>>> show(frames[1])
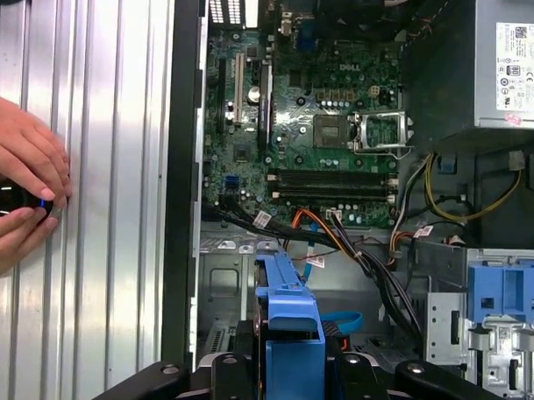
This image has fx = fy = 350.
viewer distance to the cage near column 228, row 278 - 441 mm.
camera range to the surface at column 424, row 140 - 390 mm.
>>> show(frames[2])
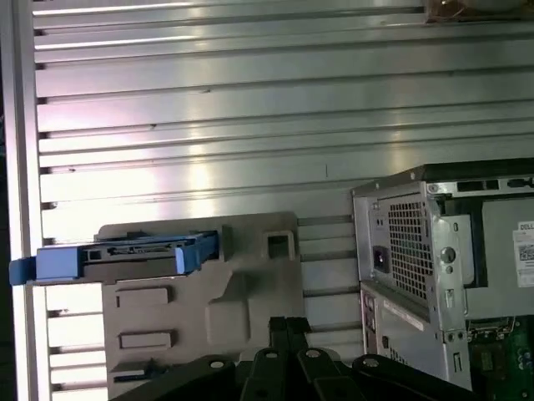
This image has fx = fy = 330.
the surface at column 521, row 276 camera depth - 215 mm.
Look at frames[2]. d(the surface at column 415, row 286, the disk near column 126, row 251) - 216 mm.
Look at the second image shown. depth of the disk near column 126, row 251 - 214 mm.
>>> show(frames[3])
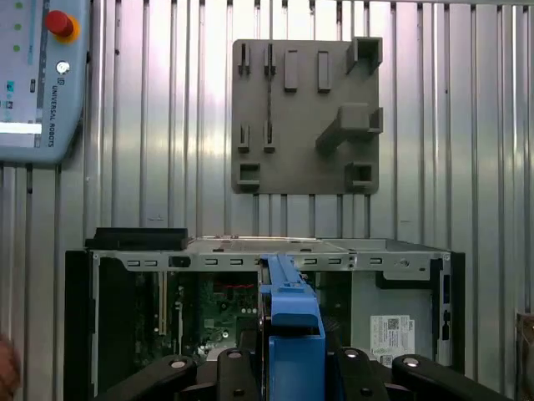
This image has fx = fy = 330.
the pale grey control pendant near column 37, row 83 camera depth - 434 mm.
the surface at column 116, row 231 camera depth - 326 mm.
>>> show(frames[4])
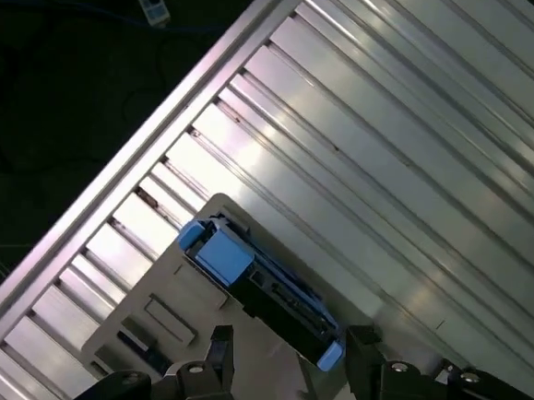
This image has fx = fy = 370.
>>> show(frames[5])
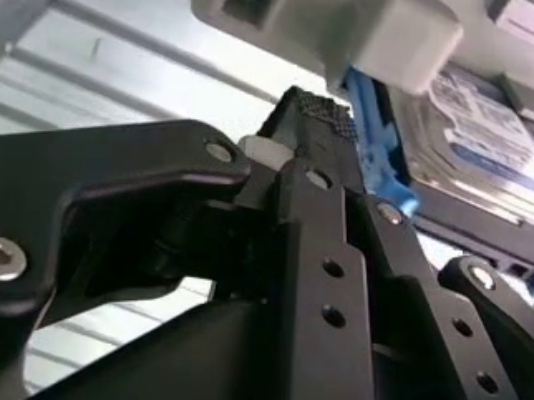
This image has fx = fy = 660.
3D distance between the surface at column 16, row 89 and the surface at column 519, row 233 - 292 mm.
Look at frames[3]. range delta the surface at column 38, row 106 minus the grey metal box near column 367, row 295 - 121 mm.
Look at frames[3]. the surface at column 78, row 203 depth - 466 mm.
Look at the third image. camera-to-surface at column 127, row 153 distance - 469 mm.
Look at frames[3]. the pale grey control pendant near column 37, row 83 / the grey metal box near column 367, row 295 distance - 485 mm.
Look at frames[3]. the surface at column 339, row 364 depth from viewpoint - 110 mm.
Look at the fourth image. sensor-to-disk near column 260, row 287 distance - 209 mm.
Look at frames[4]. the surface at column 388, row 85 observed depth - 377 mm.
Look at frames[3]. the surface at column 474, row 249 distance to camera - 478 mm.
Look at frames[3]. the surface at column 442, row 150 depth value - 480 mm.
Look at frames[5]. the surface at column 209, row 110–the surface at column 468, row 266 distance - 288 mm.
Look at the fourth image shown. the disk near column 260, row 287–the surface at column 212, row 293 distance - 148 mm.
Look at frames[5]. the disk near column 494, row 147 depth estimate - 279 mm.
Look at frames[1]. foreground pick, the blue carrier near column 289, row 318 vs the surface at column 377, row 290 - The blue carrier near column 289, row 318.
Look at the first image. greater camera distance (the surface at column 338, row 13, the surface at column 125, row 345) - The surface at column 125, row 345.
